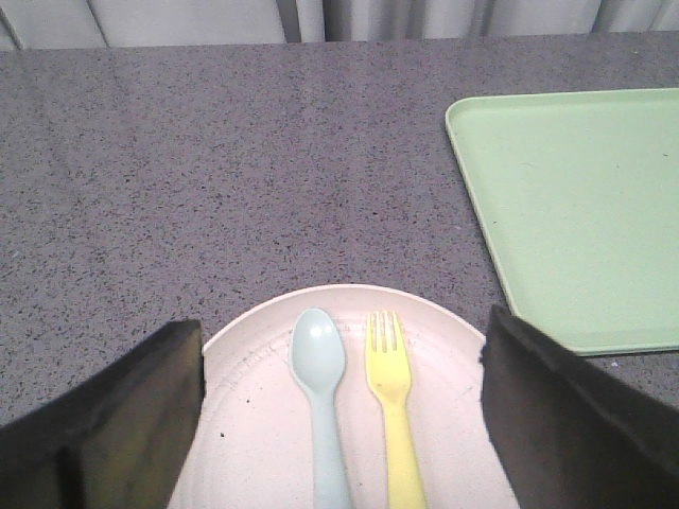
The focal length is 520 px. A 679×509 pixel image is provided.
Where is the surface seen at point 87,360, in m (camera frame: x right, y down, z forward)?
(-0.154, 0.078, 0.318)

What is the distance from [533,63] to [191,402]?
552mm

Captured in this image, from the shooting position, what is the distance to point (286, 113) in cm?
49.5

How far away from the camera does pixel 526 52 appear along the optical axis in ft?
1.878

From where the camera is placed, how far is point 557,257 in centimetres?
36.8

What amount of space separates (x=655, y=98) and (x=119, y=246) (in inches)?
19.33

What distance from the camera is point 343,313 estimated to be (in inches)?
12.92

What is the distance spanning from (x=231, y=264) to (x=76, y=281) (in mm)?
104

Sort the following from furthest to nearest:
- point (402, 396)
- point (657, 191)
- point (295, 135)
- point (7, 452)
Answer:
point (295, 135), point (657, 191), point (402, 396), point (7, 452)

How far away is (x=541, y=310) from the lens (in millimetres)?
339

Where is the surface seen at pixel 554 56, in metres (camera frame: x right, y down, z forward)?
(0.230, -0.188, 0.565)

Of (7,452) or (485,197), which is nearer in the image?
(7,452)

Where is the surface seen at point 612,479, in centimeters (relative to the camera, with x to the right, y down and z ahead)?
(3.6, 3.3, 7.0)

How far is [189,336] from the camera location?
10.3 centimetres

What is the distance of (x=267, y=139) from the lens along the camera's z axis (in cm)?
46.7

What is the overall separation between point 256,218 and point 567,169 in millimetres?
256

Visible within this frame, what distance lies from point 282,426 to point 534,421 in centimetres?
22.4

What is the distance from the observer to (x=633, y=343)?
0.320 metres

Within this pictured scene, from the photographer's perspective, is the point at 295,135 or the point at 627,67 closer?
the point at 295,135

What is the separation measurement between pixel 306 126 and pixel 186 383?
40.1cm

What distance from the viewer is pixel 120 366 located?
0.087m

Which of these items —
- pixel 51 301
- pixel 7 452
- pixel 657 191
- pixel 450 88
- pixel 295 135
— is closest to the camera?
pixel 7 452

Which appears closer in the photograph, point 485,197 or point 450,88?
point 485,197
